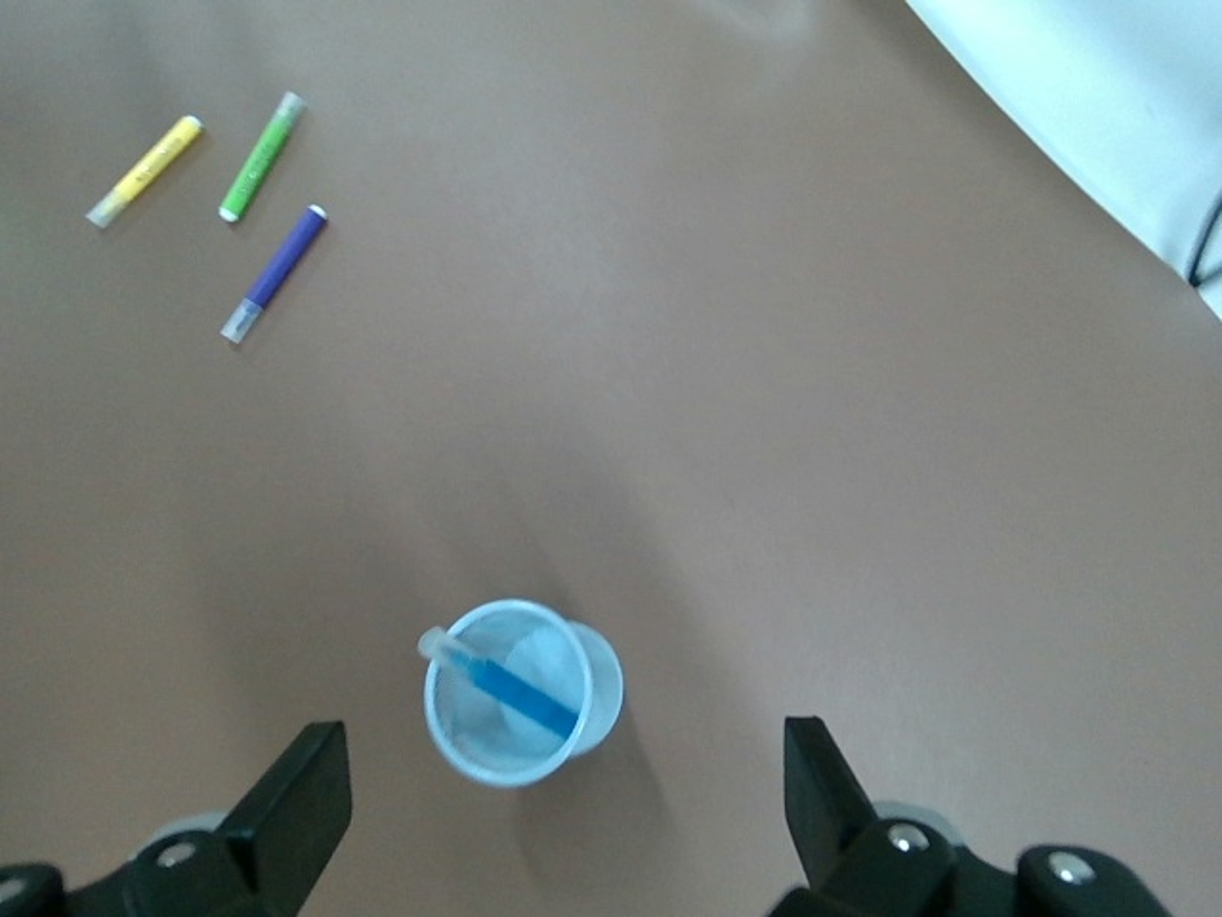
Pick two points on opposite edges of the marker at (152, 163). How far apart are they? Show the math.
Real size ≈ 13.4 cm
Endpoints: (93, 223), (197, 119)
Apparent size = √((197 - 93)² + (223 - 119)²) = 147 px
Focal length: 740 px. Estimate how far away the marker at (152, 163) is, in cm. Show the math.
Depth = focal length × real size / apparent size = 740 × 13.4 / 147 = 67.5 cm
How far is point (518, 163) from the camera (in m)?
0.601
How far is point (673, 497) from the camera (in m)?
0.489
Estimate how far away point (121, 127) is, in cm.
70.8
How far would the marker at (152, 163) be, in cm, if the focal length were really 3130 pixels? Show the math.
Depth = focal length × real size / apparent size = 3130 × 13.4 / 147 = 285.3 cm
